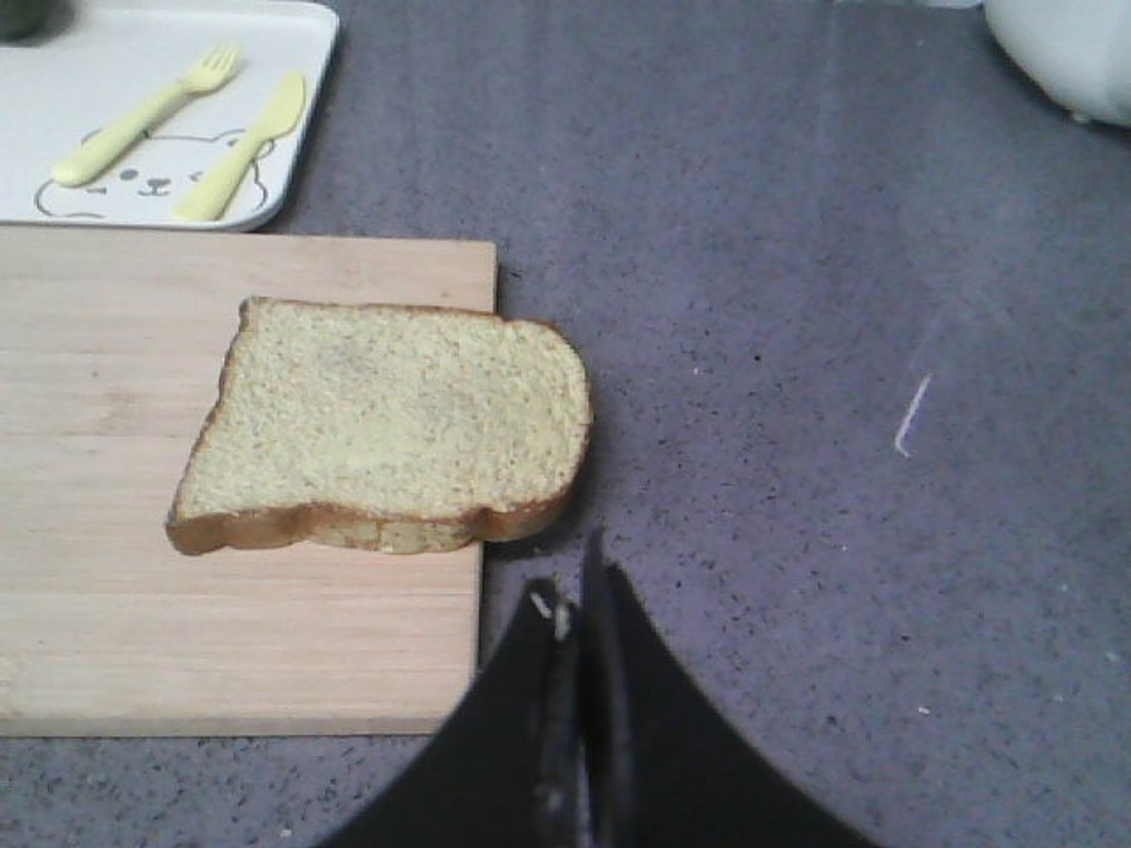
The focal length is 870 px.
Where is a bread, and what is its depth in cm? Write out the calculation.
Position in the image: (391, 426)
Endpoints: (203, 424), (587, 447)
Apparent size = √((587 - 203)² + (447 - 424)²) = 385 px
Real size ≈ 14.1 cm
Depth = focal length · real size / apparent size = 870 · 14.1 / 385 = 31.9 cm
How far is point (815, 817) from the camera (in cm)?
6.3
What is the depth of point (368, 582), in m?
0.298
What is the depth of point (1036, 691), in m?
0.300
